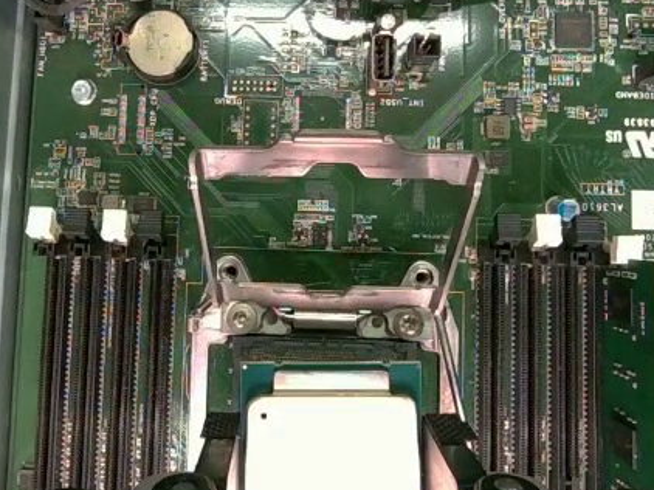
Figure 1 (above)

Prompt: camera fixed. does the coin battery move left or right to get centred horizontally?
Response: Right.

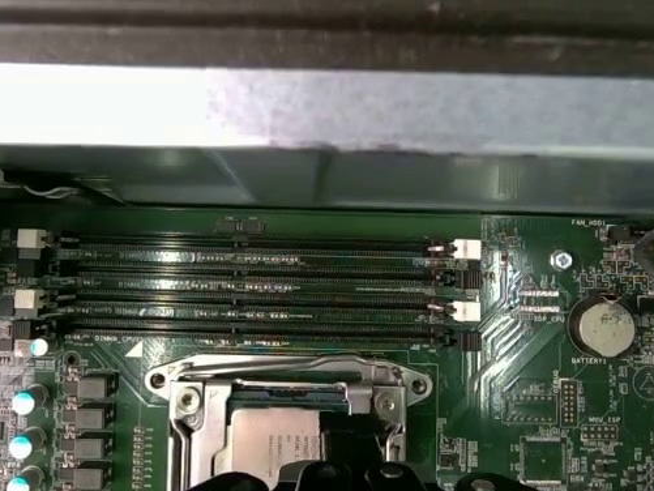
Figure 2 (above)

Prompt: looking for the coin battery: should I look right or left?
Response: Right.

